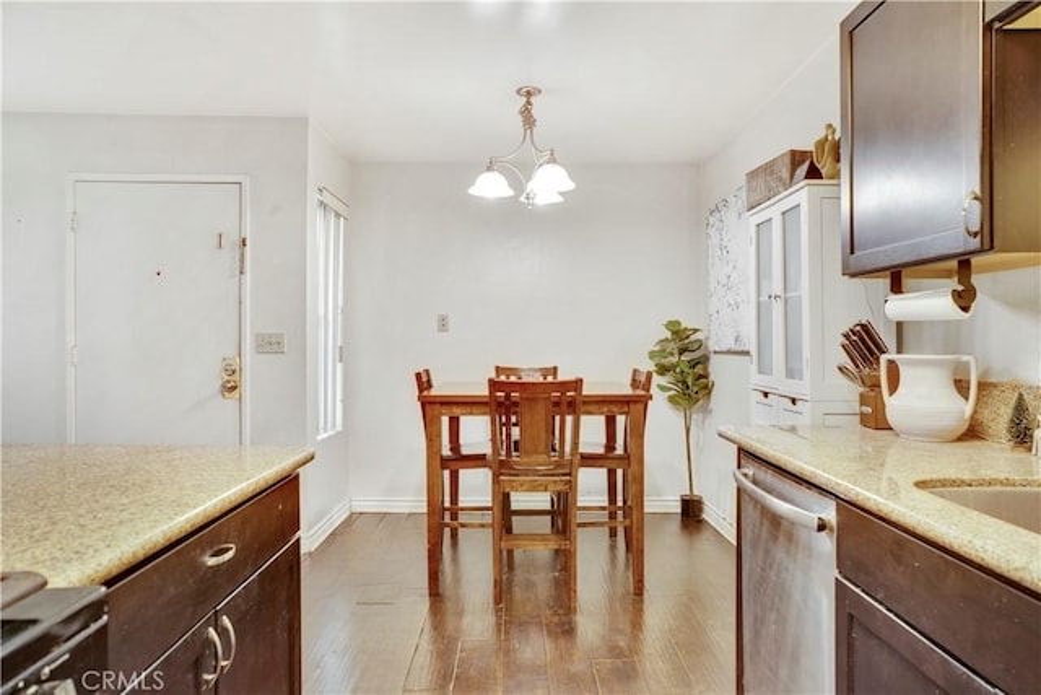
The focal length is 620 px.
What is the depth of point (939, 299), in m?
1.483
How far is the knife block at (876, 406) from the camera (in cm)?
183.3
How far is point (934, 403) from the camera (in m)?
1.598
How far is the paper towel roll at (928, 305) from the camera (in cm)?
159.1
